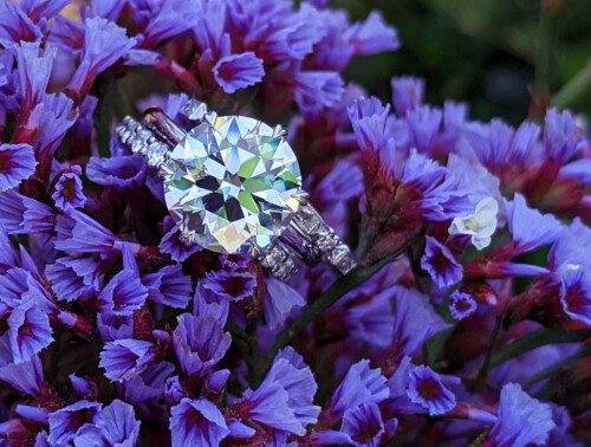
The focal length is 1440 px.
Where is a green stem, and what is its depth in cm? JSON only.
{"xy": [324, 305], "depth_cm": 11.2}
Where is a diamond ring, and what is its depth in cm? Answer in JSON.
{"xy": [234, 187], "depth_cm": 10.9}
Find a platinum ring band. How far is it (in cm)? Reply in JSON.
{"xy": [303, 215], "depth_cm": 11.1}
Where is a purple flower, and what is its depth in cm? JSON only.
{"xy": [285, 395], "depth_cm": 10.1}
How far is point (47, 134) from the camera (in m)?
0.108
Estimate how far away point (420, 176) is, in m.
0.112
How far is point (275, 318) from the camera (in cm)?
11.0
